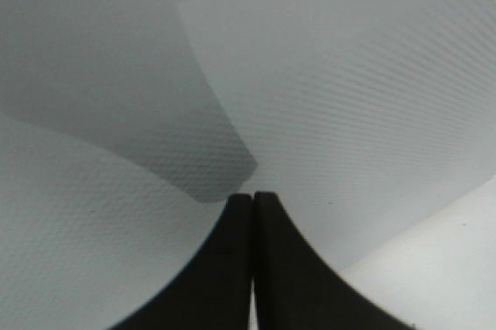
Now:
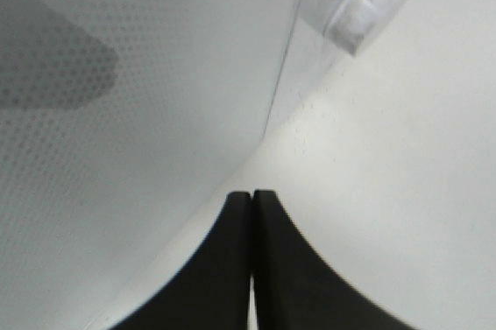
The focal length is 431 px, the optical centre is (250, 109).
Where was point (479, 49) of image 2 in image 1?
out of view
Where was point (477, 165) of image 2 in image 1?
out of view
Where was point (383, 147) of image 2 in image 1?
out of view
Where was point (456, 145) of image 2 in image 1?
out of view
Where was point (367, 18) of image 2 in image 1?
out of view
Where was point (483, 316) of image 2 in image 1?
out of view
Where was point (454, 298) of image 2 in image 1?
out of view
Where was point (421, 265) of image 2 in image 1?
out of view
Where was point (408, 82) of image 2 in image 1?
out of view
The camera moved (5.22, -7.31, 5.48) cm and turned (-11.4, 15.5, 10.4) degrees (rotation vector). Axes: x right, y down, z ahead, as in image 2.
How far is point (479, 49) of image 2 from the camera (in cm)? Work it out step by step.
Match in image 1: out of view, so can't triangulate
Estimated depth ≈ 33.4 cm
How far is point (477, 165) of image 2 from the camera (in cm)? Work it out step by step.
Match in image 1: out of view, so can't triangulate
Estimated depth ≈ 29.1 cm
